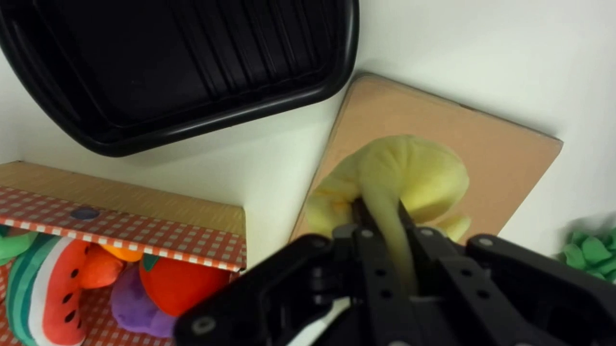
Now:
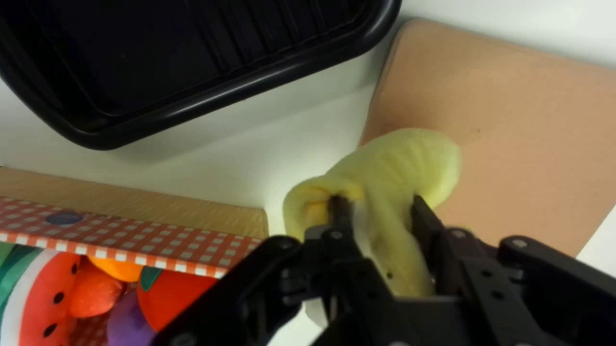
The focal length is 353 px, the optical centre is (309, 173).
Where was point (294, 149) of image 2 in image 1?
[270, 162]
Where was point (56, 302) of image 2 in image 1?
[72, 276]
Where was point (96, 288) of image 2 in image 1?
[102, 265]
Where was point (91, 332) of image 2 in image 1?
[94, 300]
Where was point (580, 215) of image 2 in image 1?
[485, 226]
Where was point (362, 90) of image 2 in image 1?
[324, 122]
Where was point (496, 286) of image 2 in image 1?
on the gripper
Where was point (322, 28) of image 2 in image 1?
[295, 73]
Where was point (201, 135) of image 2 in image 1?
[194, 147]
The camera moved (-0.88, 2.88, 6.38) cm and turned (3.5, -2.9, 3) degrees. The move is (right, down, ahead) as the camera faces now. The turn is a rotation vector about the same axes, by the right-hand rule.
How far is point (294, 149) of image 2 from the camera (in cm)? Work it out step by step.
In image 1: (270, 162)
Lens distortion: small
Without the rotation = (270, 162) rotated by (-3.5, 2.9, -3) degrees = (288, 185)
Disparity in y = 185 - 149 = 36 px
Pixels from centre = 185 - 173 = 12 px
Depth = (focal length · move down - pixels from centre · move ahead) / disparity = (353 · 2.88 - 12 · 6.38) / 36 = (1016.64 - 76.56) / 36 = 940.08 / 36 = 26.1 cm
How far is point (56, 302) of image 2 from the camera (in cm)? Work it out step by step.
In image 1: (72, 276)
Lens distortion: small
Without the rotation = (72, 276) rotated by (-3.5, 2.9, -3) degrees = (99, 308)
Disparity in x = 99 - 56 = 43 px
Pixels from centre = 99 - 309 = -210 px
Depth = (focal length · move right - pixels from centre · move ahead) / disparity = (353 · (-0.88) - (-210) · 6.38) / 43 = (-310.64 - (-1339.8)) / 43 = 1029.16 / 43 = 23.9 cm
